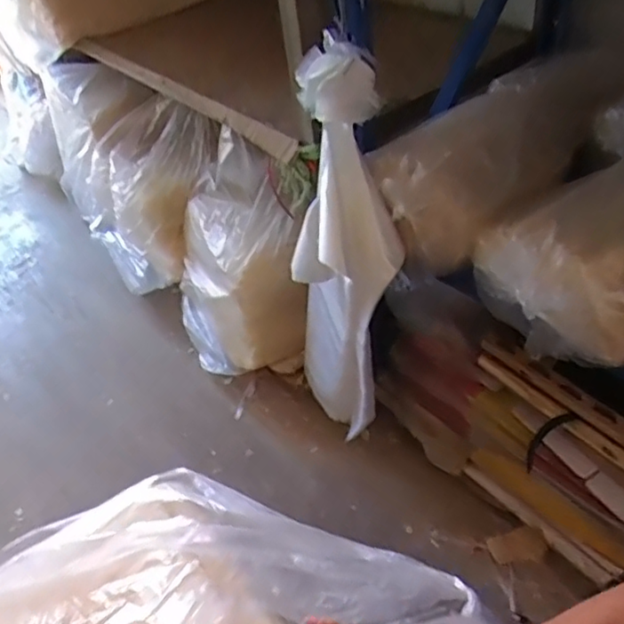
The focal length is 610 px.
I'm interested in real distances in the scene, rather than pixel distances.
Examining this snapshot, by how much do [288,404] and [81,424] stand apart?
1.436 feet

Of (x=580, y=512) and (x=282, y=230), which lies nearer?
(x=580, y=512)

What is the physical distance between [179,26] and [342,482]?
3.090 ft

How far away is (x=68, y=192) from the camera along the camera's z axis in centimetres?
195.4

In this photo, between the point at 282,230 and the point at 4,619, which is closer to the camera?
the point at 4,619

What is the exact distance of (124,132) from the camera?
1.547 m

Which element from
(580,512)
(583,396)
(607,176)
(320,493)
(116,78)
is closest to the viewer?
(607,176)

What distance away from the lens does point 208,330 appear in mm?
1297

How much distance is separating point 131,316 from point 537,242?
1.122 metres

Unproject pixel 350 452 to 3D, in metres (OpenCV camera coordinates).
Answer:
(0.074, 0.266, 1.156)

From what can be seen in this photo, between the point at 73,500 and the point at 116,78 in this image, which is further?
the point at 116,78

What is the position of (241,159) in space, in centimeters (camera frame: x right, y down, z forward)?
(-13.8, -29.9, 119.0)

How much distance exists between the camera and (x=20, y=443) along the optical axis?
1249 millimetres

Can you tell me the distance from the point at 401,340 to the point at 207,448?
0.439 metres

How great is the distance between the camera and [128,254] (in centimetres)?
152.9

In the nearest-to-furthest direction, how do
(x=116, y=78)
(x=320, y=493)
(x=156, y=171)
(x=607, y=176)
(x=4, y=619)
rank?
(x=4, y=619) < (x=607, y=176) < (x=320, y=493) < (x=156, y=171) < (x=116, y=78)

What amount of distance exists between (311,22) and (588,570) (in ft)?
2.784

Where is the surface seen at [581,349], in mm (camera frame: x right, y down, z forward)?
(289, 40, 650)

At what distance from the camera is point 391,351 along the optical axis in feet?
3.558

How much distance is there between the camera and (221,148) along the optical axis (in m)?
1.250

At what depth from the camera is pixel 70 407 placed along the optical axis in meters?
1.319

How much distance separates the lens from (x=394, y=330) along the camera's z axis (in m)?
1.063

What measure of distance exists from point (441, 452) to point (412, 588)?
1.755ft
